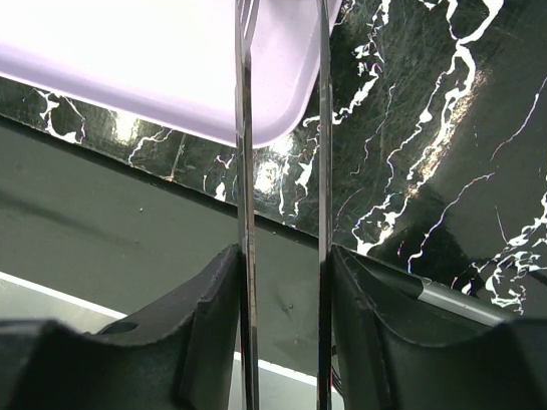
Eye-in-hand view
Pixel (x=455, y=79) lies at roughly 21.5 centimetres from the camera.
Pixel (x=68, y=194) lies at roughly 27.0 centimetres from the camera.
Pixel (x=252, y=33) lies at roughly 21.2 centimetres from the camera.
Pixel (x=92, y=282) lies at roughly 30.3 centimetres from the camera.
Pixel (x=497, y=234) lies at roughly 25.8 centimetres from the camera.
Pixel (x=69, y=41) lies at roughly 22.3 centimetres from the camera.
